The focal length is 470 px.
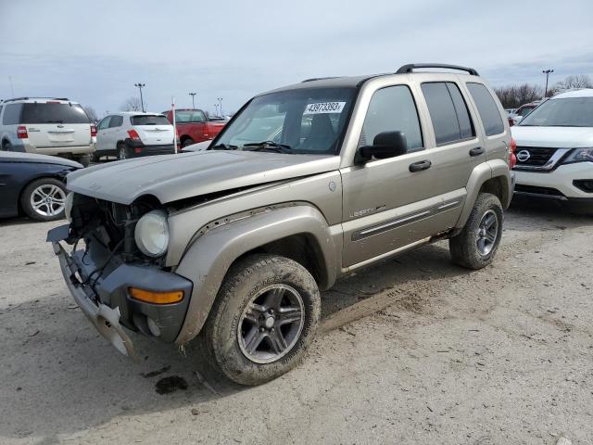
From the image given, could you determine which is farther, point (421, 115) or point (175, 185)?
point (421, 115)

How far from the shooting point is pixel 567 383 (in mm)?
2838

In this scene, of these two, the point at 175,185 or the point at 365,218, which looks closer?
the point at 175,185

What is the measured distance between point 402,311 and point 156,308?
7.33 feet

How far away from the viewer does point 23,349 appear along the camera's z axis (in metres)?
3.37

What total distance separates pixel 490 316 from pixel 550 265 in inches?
64.8

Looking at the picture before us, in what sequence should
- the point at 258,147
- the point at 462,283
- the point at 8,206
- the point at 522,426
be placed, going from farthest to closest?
the point at 8,206 > the point at 462,283 > the point at 258,147 > the point at 522,426

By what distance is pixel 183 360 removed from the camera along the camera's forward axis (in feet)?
10.5

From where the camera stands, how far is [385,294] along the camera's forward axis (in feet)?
14.0

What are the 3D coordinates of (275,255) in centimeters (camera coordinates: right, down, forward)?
(-13, 20, 288)

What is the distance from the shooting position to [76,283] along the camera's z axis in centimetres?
305

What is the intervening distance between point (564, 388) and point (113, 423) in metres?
2.61

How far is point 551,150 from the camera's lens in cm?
688

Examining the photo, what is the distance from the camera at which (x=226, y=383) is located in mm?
2938

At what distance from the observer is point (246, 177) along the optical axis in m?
2.72

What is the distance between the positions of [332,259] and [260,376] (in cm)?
88

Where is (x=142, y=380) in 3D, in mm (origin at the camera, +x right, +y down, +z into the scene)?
(-985, 1009, 2992)

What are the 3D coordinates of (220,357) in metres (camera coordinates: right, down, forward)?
(-0.43, 0.76, 2.65)

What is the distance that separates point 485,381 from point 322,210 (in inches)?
57.4

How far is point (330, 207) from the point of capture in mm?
3109

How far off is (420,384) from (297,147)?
71.0 inches

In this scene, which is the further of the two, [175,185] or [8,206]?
[8,206]

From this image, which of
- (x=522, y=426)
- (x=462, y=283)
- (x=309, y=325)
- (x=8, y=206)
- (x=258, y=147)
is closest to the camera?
(x=522, y=426)
